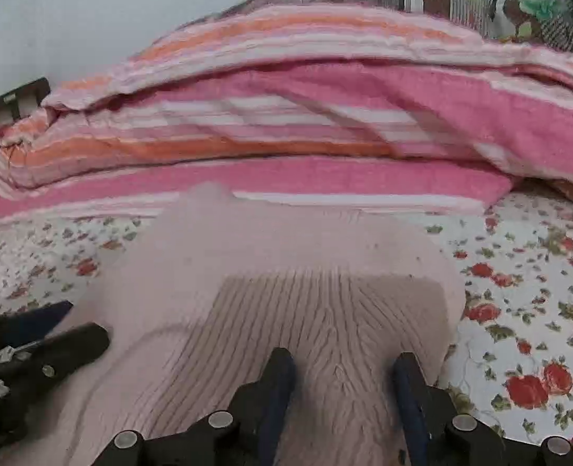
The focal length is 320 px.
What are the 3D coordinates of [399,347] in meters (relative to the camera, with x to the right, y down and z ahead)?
(0.044, 0.044, 0.114)

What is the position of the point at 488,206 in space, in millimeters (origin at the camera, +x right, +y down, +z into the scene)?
(194, -32, 273)

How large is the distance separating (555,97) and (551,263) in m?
0.186

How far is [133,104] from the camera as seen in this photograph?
0.410m

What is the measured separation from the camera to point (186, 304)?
0.152m

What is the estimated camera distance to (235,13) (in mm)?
408

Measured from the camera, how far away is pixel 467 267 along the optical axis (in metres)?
0.205

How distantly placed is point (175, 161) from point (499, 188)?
1.342ft

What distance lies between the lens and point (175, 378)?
4.49 inches

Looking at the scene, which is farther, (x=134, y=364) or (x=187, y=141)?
(x=187, y=141)

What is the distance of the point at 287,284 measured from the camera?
0.508 feet

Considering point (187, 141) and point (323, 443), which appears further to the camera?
point (187, 141)

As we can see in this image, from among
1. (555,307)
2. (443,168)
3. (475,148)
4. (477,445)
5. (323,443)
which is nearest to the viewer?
(477,445)

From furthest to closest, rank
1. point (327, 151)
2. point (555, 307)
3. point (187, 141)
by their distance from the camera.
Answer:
point (187, 141)
point (327, 151)
point (555, 307)

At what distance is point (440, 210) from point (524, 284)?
11.1cm

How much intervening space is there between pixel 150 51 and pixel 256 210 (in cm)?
37.3

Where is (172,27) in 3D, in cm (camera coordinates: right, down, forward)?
(-29.2, -49.3, 62.5)

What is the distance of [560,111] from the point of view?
8.76 inches

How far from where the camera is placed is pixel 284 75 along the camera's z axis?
1.067 ft

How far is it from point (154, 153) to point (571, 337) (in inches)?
19.47

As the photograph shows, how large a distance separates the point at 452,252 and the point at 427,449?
19.3 cm

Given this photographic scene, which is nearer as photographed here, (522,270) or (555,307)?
(555,307)

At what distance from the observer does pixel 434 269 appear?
0.153 metres
